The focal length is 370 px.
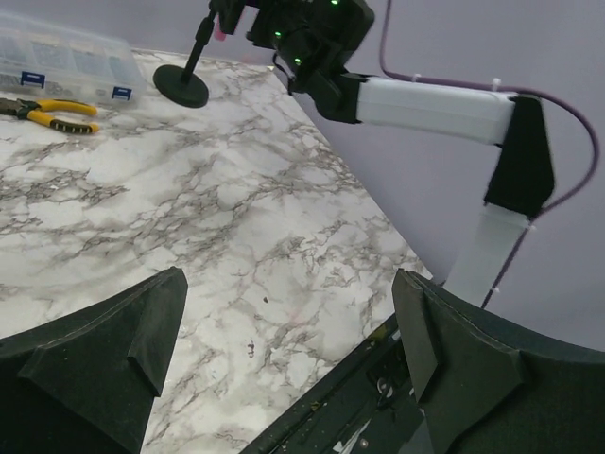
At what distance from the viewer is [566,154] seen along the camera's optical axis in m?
0.684

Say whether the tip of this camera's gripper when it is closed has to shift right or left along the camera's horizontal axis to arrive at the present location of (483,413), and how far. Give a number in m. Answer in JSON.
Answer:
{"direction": "right", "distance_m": 0.044}

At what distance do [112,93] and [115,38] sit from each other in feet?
0.642

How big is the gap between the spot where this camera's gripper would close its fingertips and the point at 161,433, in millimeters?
337

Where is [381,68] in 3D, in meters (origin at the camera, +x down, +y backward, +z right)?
(-0.382, -0.863, 0.177)

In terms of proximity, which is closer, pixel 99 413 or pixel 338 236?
pixel 99 413

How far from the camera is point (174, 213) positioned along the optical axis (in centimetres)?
55.6

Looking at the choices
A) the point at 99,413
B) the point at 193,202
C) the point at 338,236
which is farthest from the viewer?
the point at 338,236

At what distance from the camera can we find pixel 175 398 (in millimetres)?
412

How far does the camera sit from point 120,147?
0.572 metres

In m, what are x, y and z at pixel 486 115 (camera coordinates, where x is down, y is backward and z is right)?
(-0.127, -0.405, 0.199)

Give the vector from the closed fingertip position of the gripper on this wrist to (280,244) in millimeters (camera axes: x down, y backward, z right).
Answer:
(3, -498, -37)

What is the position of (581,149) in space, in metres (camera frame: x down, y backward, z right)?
(-0.149, -0.669, 0.505)

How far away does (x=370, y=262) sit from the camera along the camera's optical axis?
764mm

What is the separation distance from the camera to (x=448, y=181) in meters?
0.834

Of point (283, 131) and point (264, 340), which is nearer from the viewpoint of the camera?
point (264, 340)

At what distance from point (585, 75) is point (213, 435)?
81.5cm

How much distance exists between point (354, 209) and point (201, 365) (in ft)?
1.666

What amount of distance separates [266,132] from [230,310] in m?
0.451

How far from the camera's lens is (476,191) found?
0.803 m

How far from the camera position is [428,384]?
11.0 cm

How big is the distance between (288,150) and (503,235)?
1.664ft

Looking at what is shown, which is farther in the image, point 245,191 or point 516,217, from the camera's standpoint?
point 245,191

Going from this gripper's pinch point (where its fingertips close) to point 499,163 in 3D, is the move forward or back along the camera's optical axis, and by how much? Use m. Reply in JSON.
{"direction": "forward", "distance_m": 0.263}

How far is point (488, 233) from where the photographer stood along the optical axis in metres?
0.463

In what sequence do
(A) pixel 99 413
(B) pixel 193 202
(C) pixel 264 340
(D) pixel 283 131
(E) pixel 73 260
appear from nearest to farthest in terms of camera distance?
(A) pixel 99 413, (E) pixel 73 260, (C) pixel 264 340, (B) pixel 193 202, (D) pixel 283 131

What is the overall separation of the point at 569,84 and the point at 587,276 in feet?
1.194
